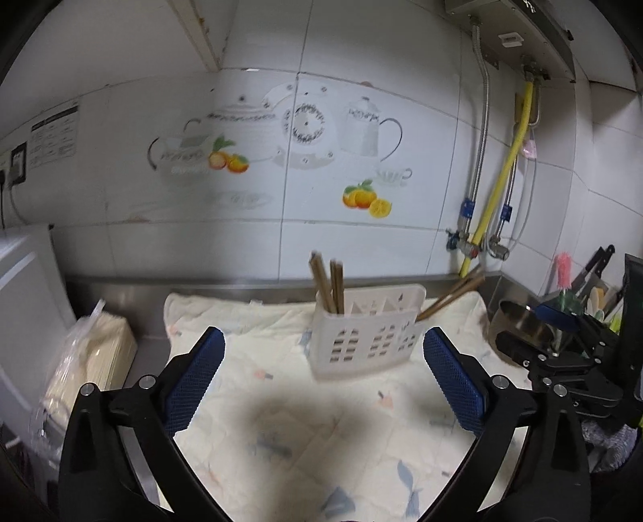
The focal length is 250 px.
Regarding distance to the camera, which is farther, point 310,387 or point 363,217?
point 363,217

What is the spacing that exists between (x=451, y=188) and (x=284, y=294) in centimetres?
40.8

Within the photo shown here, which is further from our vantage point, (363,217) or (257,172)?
(363,217)

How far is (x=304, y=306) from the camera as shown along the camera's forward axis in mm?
436

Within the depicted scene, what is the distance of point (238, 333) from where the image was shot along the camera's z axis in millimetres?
413

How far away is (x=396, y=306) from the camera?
422 millimetres

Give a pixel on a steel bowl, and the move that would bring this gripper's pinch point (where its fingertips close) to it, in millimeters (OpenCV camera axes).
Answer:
[523,323], offset (536, 139, 360)

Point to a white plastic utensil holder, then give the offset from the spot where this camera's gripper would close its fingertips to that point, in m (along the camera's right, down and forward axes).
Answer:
[364, 331], offset (0.058, 0.069, 0.211)

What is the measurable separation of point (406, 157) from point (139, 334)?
2.062ft

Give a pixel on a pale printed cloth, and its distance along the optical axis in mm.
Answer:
[289, 422], 294 mm

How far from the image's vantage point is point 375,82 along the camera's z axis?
34.0cm

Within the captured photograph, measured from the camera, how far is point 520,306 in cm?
50.0

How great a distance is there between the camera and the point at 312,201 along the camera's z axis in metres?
0.41

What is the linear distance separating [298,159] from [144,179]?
25.9 cm

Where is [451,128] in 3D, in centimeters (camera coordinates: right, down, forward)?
(26.3, -26.9, 40.9)

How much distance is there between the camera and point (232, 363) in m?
0.37

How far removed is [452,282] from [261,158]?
0.51m

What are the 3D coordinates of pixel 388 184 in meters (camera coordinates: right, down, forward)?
(0.119, -0.137, 0.428)

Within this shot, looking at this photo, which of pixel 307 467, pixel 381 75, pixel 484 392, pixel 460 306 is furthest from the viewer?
pixel 460 306

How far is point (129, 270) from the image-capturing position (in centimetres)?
35.9

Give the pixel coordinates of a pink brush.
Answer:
[563,271]
